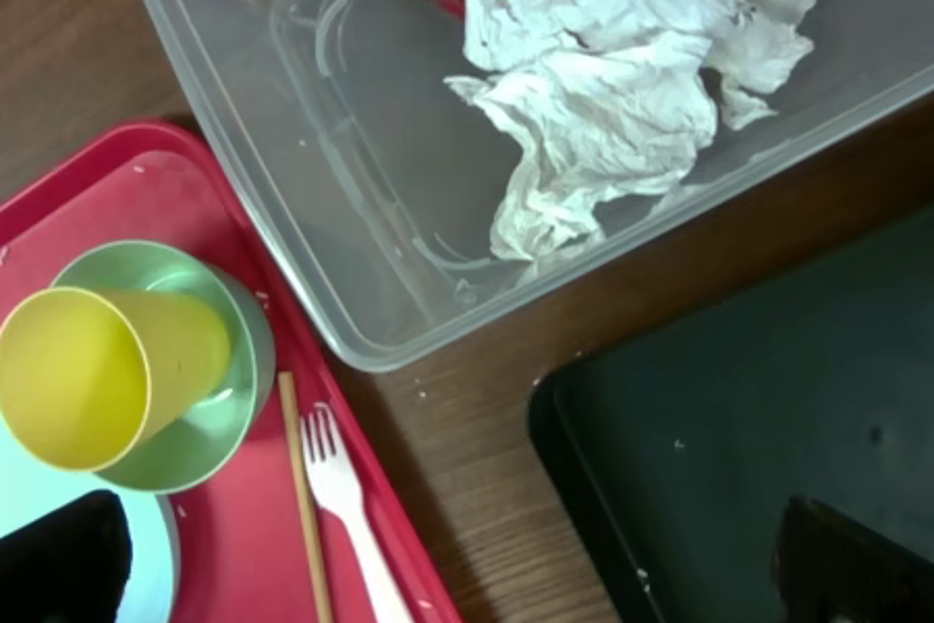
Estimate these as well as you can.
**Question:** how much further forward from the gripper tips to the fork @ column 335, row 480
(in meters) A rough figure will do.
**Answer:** 0.19 m

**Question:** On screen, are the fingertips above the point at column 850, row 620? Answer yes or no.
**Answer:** yes

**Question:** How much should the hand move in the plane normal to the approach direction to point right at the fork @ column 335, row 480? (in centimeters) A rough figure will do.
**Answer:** left 6 cm / down 16 cm

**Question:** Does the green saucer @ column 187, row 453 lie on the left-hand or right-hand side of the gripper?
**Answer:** left

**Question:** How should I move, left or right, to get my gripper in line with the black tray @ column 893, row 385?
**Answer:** right

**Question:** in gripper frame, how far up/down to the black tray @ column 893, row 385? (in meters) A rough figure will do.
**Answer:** down 0.09 m

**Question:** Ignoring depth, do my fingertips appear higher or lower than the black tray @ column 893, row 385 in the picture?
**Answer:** lower

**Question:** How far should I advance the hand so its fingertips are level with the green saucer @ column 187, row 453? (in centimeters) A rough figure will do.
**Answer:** 19 cm

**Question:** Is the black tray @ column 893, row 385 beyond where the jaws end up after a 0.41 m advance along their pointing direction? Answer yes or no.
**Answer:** no

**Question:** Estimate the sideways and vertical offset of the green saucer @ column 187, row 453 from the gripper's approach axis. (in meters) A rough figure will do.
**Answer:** left 0.13 m / down 0.14 m

